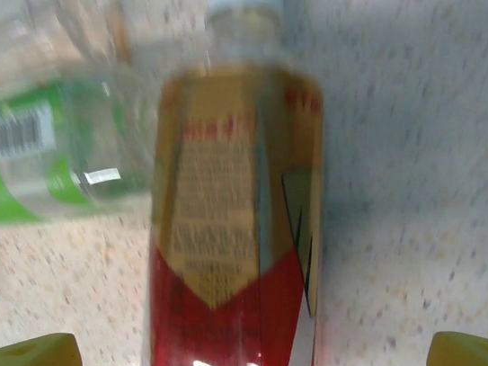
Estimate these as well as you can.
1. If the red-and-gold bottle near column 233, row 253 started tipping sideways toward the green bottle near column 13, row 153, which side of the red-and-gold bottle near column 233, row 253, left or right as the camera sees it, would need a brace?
left
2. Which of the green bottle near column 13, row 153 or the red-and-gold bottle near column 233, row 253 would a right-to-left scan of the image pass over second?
the green bottle
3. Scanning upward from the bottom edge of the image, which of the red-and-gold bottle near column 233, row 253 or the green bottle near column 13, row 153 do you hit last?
the green bottle
